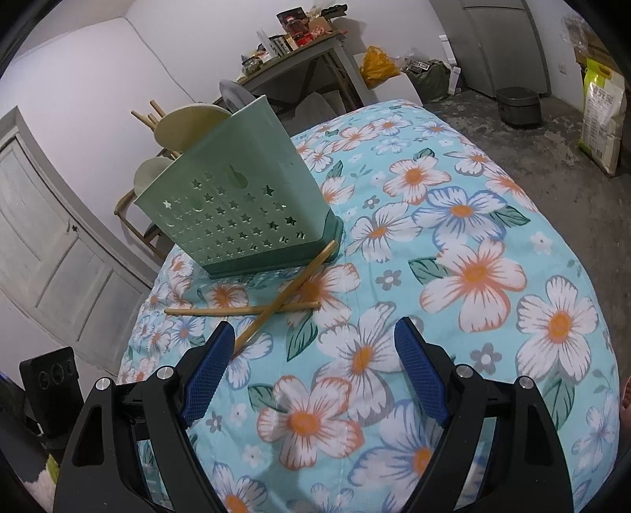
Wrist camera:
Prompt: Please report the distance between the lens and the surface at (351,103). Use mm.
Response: ~1357 mm

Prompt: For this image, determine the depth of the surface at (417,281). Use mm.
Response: ~149 mm

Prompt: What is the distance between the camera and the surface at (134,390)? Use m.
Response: ~0.062 m

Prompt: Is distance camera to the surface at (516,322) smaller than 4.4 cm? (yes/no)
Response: no

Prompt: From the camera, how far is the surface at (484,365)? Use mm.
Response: ~95 mm

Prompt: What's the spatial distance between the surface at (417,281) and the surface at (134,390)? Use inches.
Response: ~6.4 in

